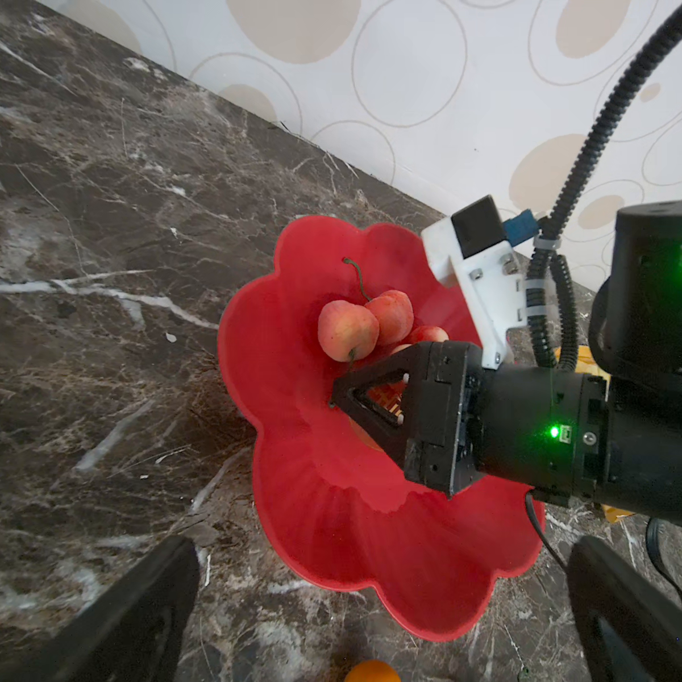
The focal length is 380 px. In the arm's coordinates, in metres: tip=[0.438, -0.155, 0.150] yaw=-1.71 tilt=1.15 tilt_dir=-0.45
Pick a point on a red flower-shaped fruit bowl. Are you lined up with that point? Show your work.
Red flower-shaped fruit bowl: at (358, 529)
Going straight down, the gripper lands at: (224, 583)
Gap right in the image ≈ 0.065 m
Gap up in the image ≈ 0.026 m
Image right, in the arm's axes = (cos(yaw), sin(yaw)) = (cos(-1.71), sin(-1.71)) = (-0.139, -0.990)
Image up, in the arm's axes = (-sin(yaw), cos(yaw)) = (0.990, -0.139)
Move = gap right · image right + gap up · image up = 0.065 · (-0.139, -0.990) + 0.026 · (0.990, -0.139) = (0.017, -0.068) m
Target = tip + move = (0.438, -0.155) + (0.017, -0.068) = (0.455, -0.223) m
Length of the move = √(0.017² + (-0.068)²) = 0.070 m
Lined up (within 0.02 m)? 0.070 ≥ 0.02, so no
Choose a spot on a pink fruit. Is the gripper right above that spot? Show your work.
Pink fruit: at (346, 320)
Going straight down, the gripper lands at: (224, 583)
Gap right in the image ≈ 0.035 m
Gap up in the image ≈ 0.138 m
Image right, in the arm's axes = (cos(yaw), sin(yaw)) = (cos(-1.71), sin(-1.71)) = (-0.139, -0.990)
Image up, in the arm's axes = (-sin(yaw), cos(yaw)) = (0.990, -0.139)
Move = gap right · image right + gap up · image up = 0.035 · (-0.139, -0.990) + 0.138 · (0.990, -0.139) = (0.132, -0.054) m
Target = tip + move = (0.438, -0.155) + (0.132, -0.054) = (0.570, -0.209) m
Length of the move = √(0.132² + (-0.054)²) = 0.143 m
Lined up (within 0.02 m)? 0.143 ≥ 0.02, so no
